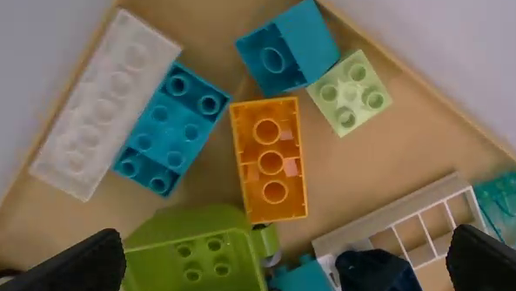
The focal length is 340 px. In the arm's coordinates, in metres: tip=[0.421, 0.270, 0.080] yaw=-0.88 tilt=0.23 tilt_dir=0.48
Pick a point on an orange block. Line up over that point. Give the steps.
Orange block: pixel (269, 159)
Where the gripper would land: (279, 156)
Gap right in the image: about -0.005 m
Gap up in the image: about -0.003 m
Image right, in the arm's axes = (cos(yaw), sin(yaw)) = (cos(-0.88), sin(-0.88)) = (0.637, -0.771)
Image up, in the arm's axes = (-sin(yaw), cos(yaw)) = (0.771, 0.637)
Move = gap right * image right + gap up * image up = -0.005 * (0.637, -0.771) + (-0.003) * (0.771, 0.637) = (-0.005, 0.002) m
Target = tip + move = (0.421, 0.270) + (-0.005, 0.002) = (0.416, 0.272) m
Distance to move = sqrt((-0.005)^2 + 0.002^2) = 0.005 m
Lined up before the move (within 0.02 m)? 0.005 < 0.02, so yes
